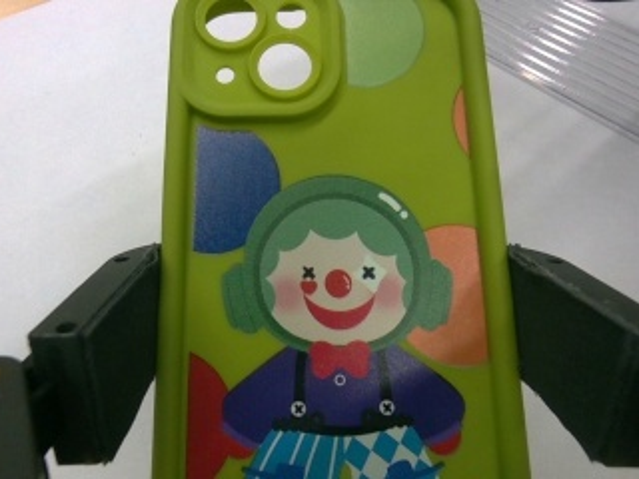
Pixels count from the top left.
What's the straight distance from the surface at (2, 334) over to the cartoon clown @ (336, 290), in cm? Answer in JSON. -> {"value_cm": 15.3}
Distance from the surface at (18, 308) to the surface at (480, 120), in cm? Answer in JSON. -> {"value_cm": 18.2}
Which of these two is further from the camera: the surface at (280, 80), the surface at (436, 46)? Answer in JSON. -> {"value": "surface at (280, 80)"}
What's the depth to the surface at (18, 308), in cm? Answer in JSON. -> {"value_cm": 17.0}
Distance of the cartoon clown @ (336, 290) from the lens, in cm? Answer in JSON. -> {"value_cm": 8.4}
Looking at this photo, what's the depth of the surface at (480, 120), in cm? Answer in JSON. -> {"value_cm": 9.2}
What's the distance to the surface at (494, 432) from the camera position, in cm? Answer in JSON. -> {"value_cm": 8.1}
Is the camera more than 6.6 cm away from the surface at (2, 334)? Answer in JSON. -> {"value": true}
